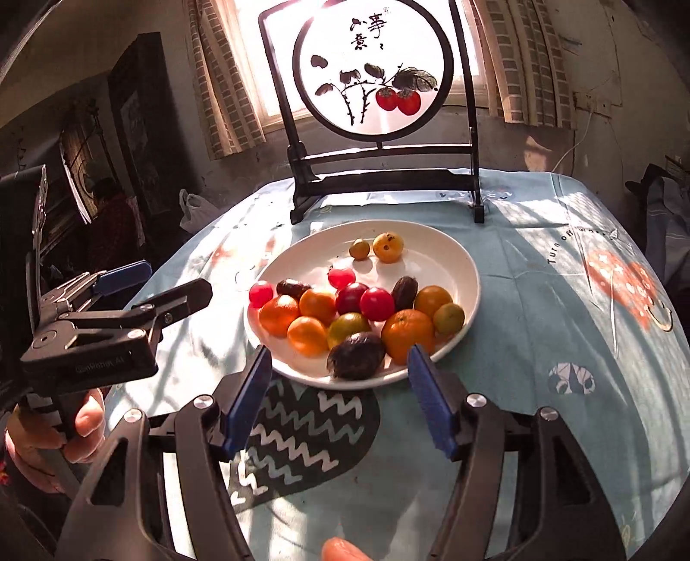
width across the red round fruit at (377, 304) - 0.030 meters
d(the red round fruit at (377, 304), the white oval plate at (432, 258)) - 0.130 meters
